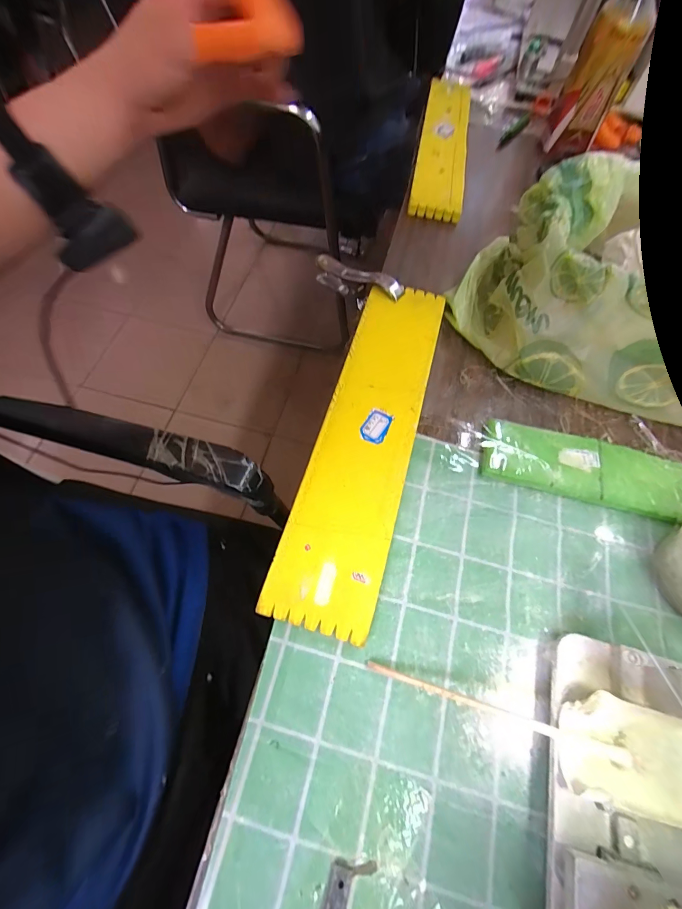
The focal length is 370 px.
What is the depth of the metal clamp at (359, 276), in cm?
42.7
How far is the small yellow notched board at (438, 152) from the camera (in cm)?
54.7
